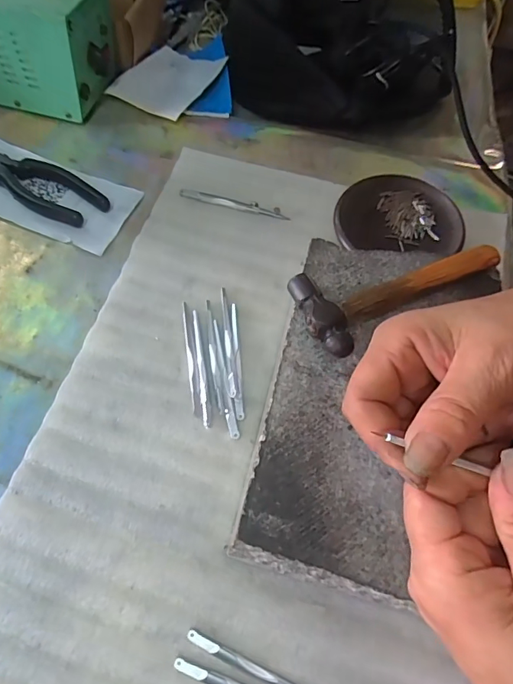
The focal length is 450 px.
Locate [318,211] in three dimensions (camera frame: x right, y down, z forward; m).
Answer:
(0.057, -0.124, 0.437)

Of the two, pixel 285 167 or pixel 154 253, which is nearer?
pixel 154 253

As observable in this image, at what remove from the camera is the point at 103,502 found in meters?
0.30

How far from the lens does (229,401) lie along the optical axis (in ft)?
1.12

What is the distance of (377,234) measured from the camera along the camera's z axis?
0.43m

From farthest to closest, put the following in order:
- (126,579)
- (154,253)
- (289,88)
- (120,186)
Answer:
(289,88)
(120,186)
(154,253)
(126,579)

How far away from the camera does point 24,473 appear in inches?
12.00

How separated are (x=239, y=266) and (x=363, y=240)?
11.5cm

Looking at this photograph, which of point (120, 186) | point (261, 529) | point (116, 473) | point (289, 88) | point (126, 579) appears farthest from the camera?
point (289, 88)

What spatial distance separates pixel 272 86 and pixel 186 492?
42.9 centimetres

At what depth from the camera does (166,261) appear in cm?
39.5

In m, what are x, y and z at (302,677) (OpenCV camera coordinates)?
(0.027, 0.205, 0.268)

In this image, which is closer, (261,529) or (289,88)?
(261,529)

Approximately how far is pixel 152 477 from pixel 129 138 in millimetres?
360

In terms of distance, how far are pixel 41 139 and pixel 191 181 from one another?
18.2 cm

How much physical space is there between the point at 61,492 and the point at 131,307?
157mm

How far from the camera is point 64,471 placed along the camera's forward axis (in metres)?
0.31

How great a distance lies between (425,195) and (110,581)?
423 millimetres

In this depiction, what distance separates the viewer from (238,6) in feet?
1.66

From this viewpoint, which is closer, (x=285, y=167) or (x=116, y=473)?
(x=116, y=473)

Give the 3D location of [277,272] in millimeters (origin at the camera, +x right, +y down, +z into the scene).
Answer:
(18, -62, 407)

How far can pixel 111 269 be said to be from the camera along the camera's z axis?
0.39m

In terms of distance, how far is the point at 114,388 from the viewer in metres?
0.34
